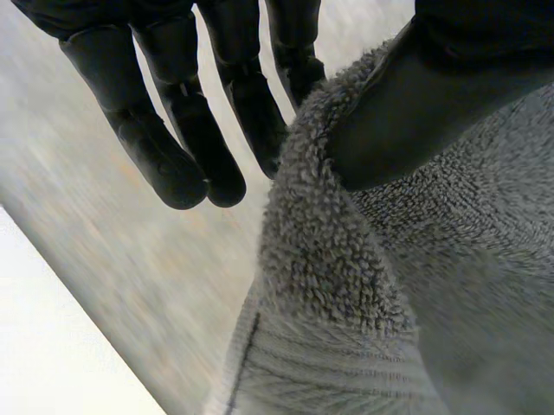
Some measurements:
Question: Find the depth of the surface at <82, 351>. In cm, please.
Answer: about 61.5 centimetres

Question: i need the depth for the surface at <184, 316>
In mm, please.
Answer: about 653 millimetres

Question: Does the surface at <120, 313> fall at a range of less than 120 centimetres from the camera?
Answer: yes

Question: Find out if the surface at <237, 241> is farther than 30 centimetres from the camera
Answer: yes

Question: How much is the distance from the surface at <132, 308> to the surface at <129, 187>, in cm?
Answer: about 23.7 centimetres

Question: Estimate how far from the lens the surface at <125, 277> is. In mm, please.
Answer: about 659 millimetres

